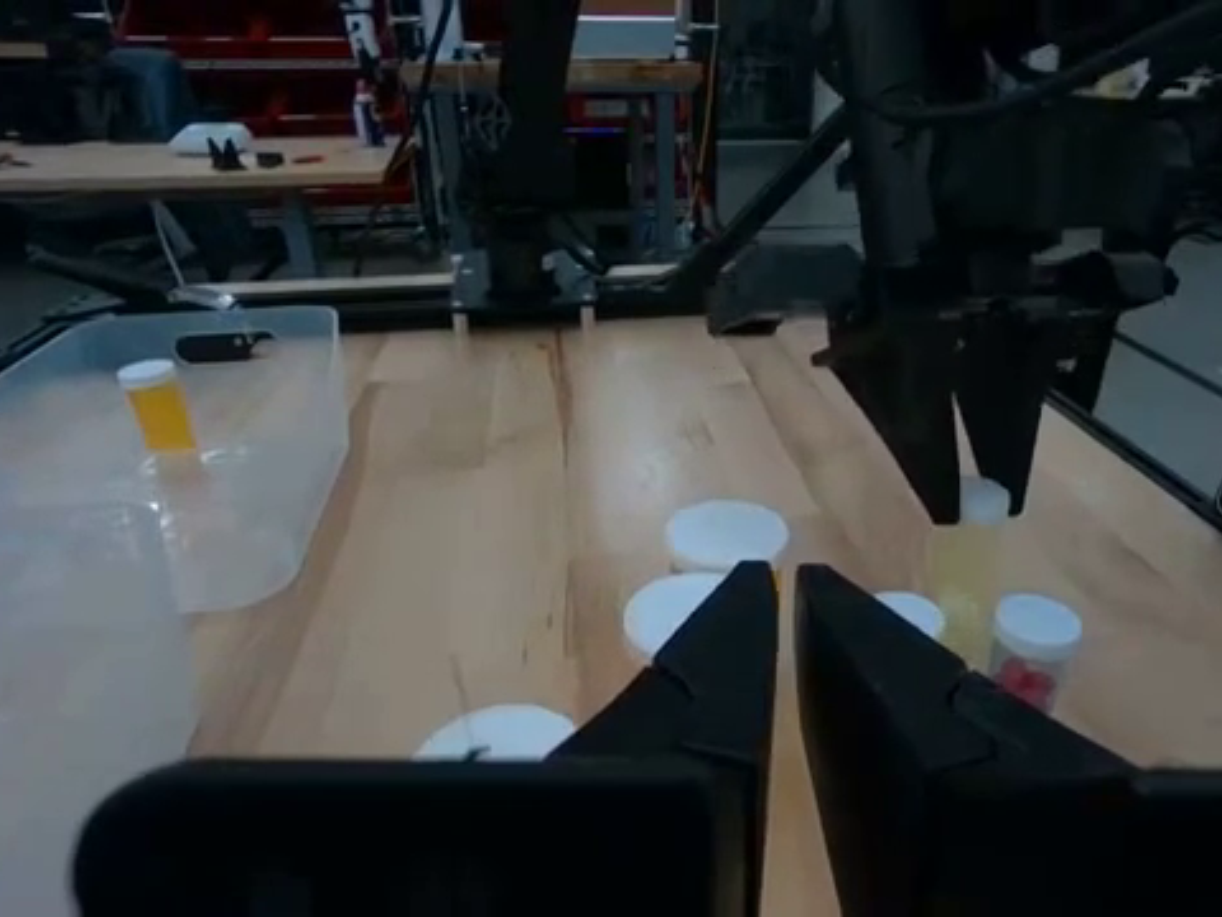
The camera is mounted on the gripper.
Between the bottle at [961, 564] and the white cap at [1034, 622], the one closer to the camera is the white cap.
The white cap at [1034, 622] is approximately 1.1 in in width.
